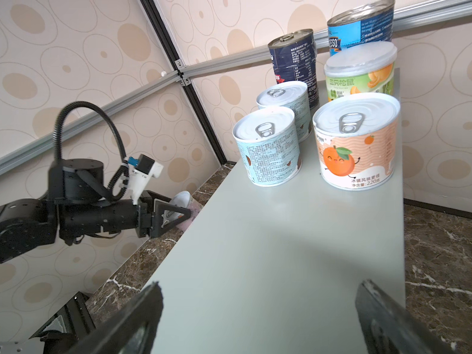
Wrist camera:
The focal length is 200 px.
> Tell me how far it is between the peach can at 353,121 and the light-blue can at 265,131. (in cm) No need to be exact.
9 centimeters
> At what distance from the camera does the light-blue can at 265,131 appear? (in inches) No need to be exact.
9 inches
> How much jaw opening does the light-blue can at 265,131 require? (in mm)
67 millimeters
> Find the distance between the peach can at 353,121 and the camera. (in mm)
181 millimeters
